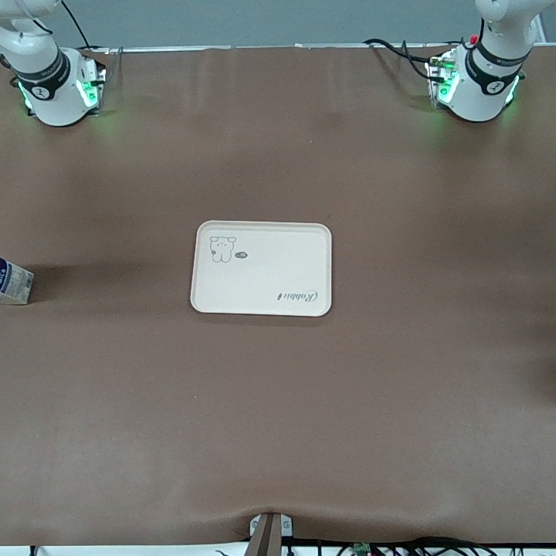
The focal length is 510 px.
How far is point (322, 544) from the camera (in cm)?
93.1
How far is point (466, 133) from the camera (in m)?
1.26
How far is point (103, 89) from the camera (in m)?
1.32
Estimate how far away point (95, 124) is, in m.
1.28
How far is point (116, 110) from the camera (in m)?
1.30
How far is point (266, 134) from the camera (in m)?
1.25
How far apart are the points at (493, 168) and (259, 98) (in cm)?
59.9
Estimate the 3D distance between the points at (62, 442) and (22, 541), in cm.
18.4
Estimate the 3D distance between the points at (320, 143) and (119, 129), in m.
0.51
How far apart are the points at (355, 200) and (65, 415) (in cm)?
78.8
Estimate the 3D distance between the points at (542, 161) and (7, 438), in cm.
134.6
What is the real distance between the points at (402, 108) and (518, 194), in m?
0.35
